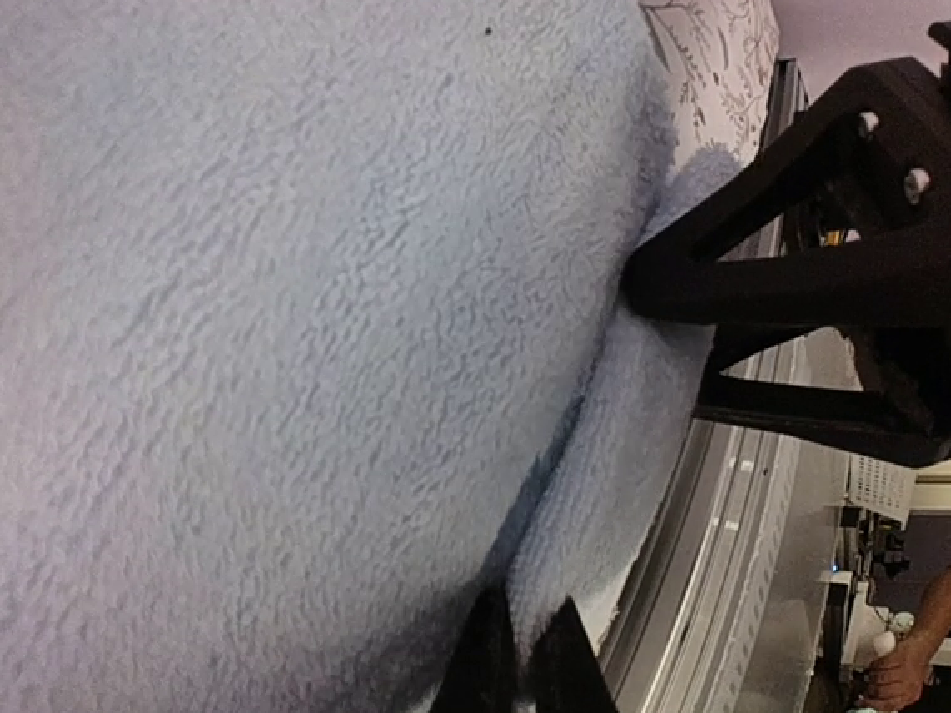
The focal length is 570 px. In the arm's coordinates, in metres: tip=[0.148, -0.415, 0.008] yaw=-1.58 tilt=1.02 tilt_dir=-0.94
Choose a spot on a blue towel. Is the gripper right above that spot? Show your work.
Blue towel: pixel (328, 185)
Spot straight below the gripper: (515, 612)
Error right in the picture ≈ -0.044 m
Error up in the picture ≈ 0.066 m
Picture right, in the arm's axes = (cos(yaw), sin(yaw)) = (cos(-1.58), sin(-1.58)) = (-0.009, -1.000)
Picture up, in the arm's axes = (-sin(yaw), cos(yaw)) = (1.000, -0.009)
Move = error right * picture right + error up * picture up = -0.044 * (-0.009, -1.000) + 0.066 * (1.000, -0.009) = (0.066, 0.043) m
New position = tip + move = (0.148, -0.415) + (0.066, 0.043) = (0.214, -0.372) m
Distance to move = sqrt(0.066^2 + 0.043^2) = 0.079 m
Lined up (within 0.02 m)? 0.079 >= 0.02, so no
